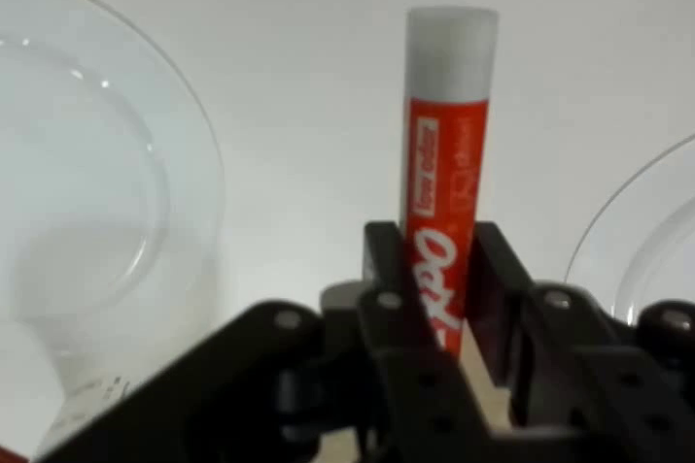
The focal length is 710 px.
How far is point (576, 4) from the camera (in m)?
0.279
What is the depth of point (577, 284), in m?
0.333
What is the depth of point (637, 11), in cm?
28.0
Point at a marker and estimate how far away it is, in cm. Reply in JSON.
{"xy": [446, 164], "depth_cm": 14.5}
